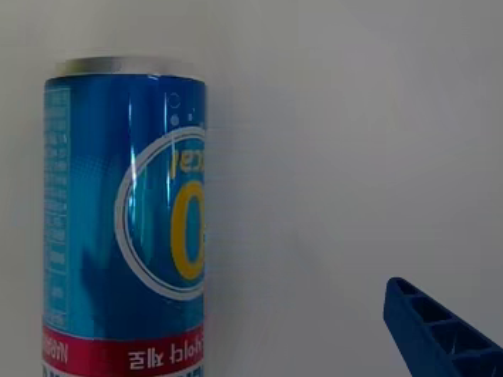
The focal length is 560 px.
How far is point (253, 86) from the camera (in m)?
0.202
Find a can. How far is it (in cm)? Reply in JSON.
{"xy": [125, 295], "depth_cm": 15.8}
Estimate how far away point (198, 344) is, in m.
0.171
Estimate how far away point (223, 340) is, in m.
0.200
